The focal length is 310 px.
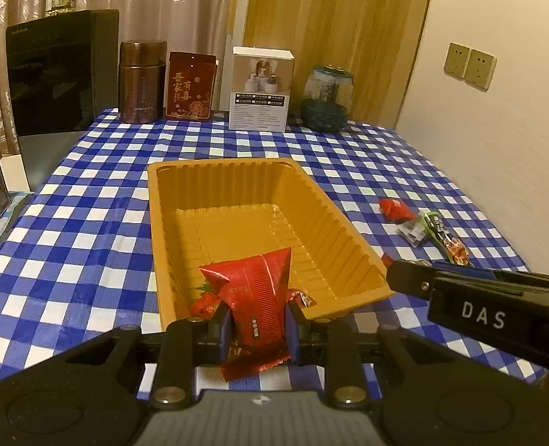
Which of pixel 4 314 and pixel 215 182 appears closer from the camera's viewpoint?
pixel 4 314

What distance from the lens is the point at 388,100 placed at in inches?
33.50

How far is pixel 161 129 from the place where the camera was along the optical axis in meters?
0.630

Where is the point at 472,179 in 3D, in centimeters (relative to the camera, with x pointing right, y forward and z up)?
(46.7, 61.2, 10.5)

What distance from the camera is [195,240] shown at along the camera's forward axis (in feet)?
1.229

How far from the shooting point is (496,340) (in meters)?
0.087

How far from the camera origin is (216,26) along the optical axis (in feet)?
4.317

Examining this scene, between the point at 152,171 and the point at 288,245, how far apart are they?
0.200 meters

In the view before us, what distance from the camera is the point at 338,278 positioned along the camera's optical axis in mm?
339

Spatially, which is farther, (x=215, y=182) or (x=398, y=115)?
(x=398, y=115)

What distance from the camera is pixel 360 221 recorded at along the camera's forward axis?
47.1 centimetres

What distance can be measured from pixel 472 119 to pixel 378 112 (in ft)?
1.076

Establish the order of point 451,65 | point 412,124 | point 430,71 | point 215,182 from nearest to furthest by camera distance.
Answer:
point 215,182 < point 451,65 < point 430,71 < point 412,124

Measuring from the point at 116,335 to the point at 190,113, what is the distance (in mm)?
681

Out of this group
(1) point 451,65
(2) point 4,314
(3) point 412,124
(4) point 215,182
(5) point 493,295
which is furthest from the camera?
(3) point 412,124

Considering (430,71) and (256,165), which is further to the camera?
(430,71)

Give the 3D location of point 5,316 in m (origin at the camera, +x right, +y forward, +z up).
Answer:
(-0.279, 0.217, -0.096)

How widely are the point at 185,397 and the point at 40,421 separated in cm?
3.4

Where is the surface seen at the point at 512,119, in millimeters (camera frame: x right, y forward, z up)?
(505, 478, 220)

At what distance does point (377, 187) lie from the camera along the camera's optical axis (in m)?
0.573

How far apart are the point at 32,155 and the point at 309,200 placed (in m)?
0.956

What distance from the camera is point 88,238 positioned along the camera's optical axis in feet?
1.101

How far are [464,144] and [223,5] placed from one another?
1.287 meters
